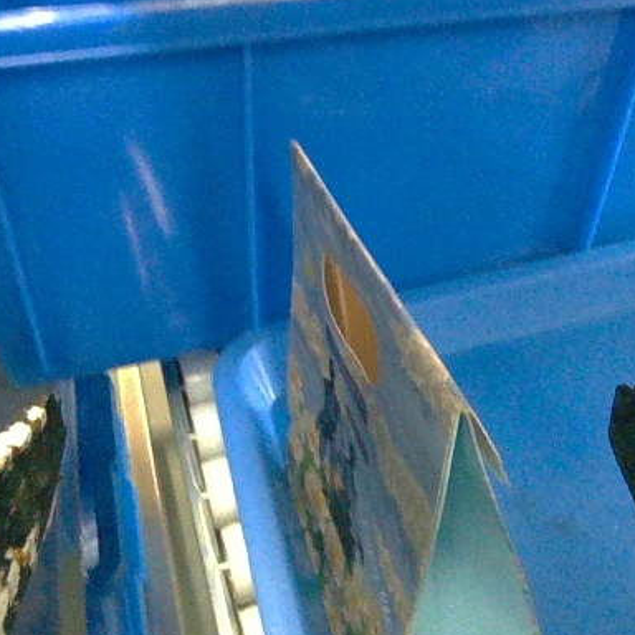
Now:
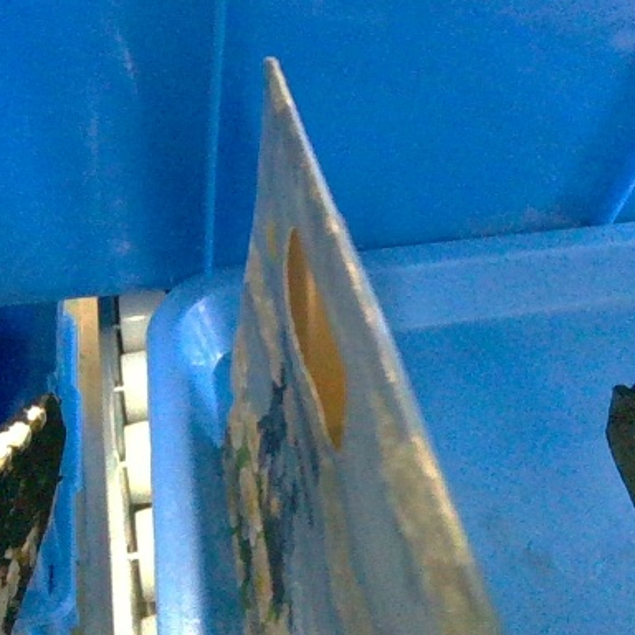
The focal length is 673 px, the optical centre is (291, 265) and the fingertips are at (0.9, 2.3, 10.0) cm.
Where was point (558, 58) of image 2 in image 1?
[515, 122]
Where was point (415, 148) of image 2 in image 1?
[414, 206]
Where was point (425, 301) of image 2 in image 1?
[443, 331]
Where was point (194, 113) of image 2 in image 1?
[235, 205]
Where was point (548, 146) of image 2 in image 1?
[521, 192]
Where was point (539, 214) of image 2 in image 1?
[526, 248]
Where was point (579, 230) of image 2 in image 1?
[563, 257]
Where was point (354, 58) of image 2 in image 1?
[354, 144]
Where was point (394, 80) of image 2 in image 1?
[388, 156]
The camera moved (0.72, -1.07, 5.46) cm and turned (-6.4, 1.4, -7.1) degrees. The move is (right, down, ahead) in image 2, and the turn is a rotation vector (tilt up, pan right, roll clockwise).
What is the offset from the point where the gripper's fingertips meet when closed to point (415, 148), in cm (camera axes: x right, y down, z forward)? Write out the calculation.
Match in image 1: (414, 206)
Lens distortion: small
With the camera's turn undone = (414, 206) rotated by (6.4, -1.4, 7.1) degrees = (410, 145)
Disparity in x = 410 − 415 = -5 px, too small to triangulate
Estimated depth ≈ 25.9 cm
Right of the camera = (x − centre x) × depth / focal length = (415 − 291) × 25.9 / 673 = 4.8 cm
Down from the camera = (y − centre y) × depth / focal length = (148 − 265) × 25.9 / 673 = -4.5 cm
Offset = (right, down, depth) − fingertips = (4.8, -4.5, 25.9) − (0.9, 2.3, 10.0) = (3.9, -6.8, 15.9) cm
Between the fingers? no
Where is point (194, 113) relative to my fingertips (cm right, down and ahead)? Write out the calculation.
Match in image 1: (235, 205)
Lens distortion: small
With the camera's turn undone = (235, 205) rotated by (6.4, -1.4, 7.1) degrees = (230, 120)
Disparity in x = 230 − 194 = 36 px
Pixels from centre = 230 − 291 = -61 px
Depth = (focal length × move right − pixels from centre × move ahead) / disparity = (673 × 0.72 − (-61) × 5.46) / 36 = (484.56 − (-333.06)) / 36 = 817.62 / 36 = 22.7 cm
Right of the camera = (x − centre x) × depth / focal length = (194 − 291) × 22.7 / 673 = -3.3 cm
Down from the camera = (y − centre y) × depth / focal length = (113 − 265) × 22.7 / 673 = -5.1 cm
Offset = (right, down, depth) − fingertips = (-3.3, -5.1, 22.7) − (0.9, 2.3, 10.0) = (-4.2, -7.4, 12.7) cm
Between the fingers? no
